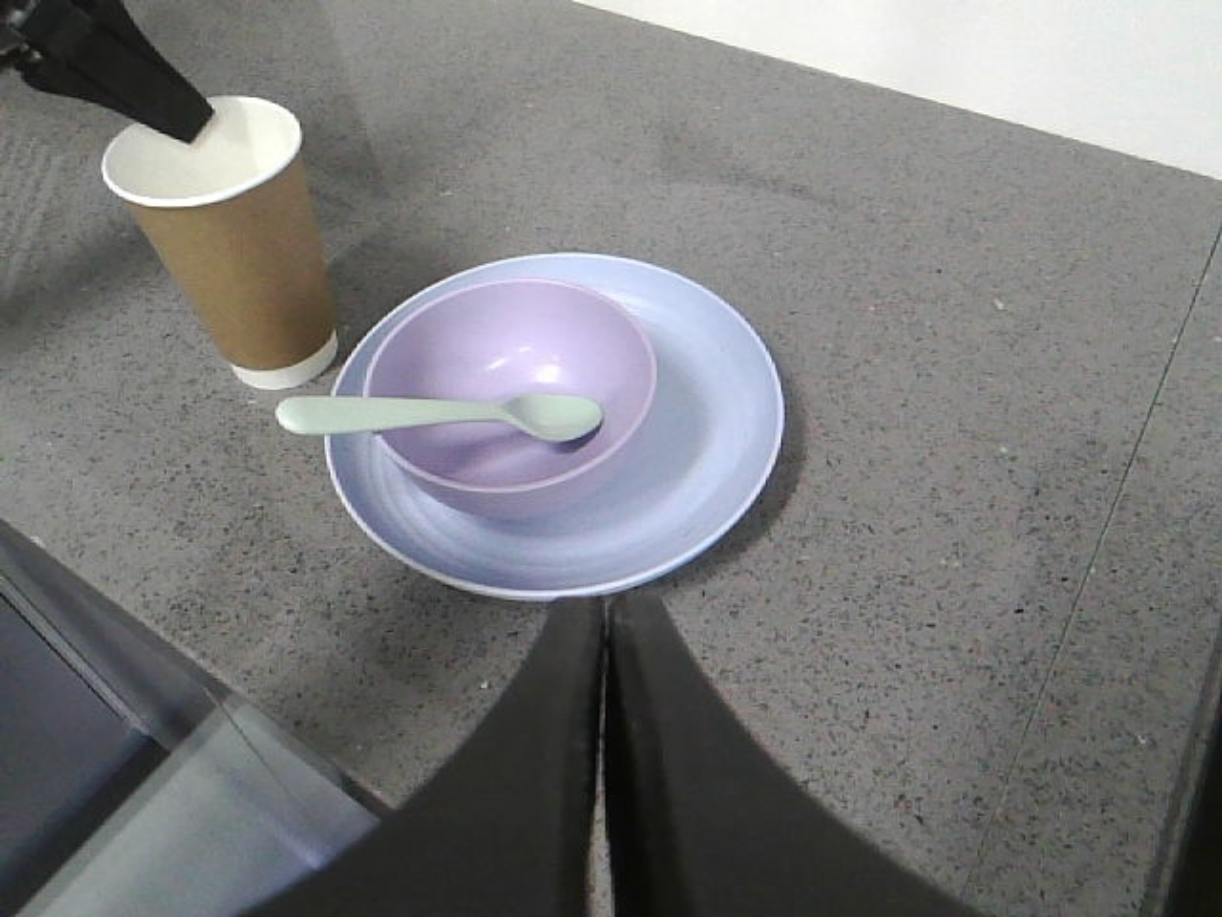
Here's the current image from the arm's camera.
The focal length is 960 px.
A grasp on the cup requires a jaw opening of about 3.0 inches.
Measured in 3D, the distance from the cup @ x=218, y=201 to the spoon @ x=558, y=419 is 6.7 inches.
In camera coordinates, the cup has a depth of 15.8 inches.
